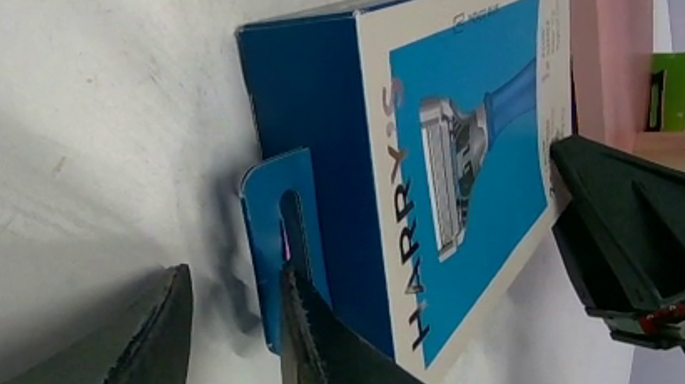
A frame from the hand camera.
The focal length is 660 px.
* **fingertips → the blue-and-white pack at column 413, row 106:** 0.06 metres
